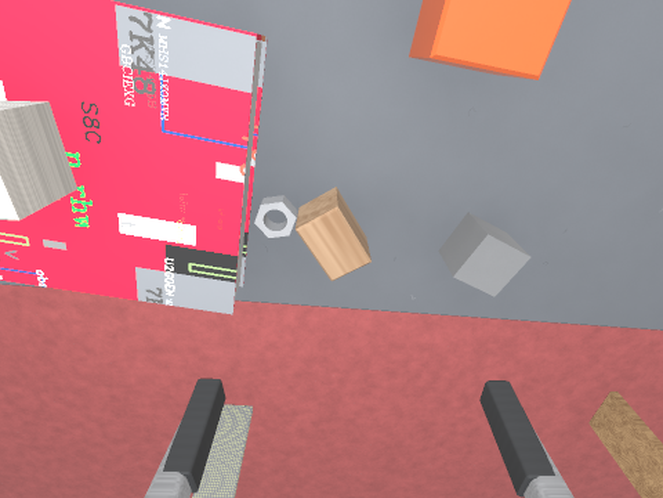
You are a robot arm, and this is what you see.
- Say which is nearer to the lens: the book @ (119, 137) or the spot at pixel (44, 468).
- The book @ (119, 137) is closer to the camera.
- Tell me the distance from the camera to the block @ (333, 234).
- It's about 0.5 feet away.
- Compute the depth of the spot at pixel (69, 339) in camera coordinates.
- The spot at pixel (69, 339) sits about 4.8 feet away.
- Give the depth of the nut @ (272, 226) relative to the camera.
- Close to 0.6 feet.
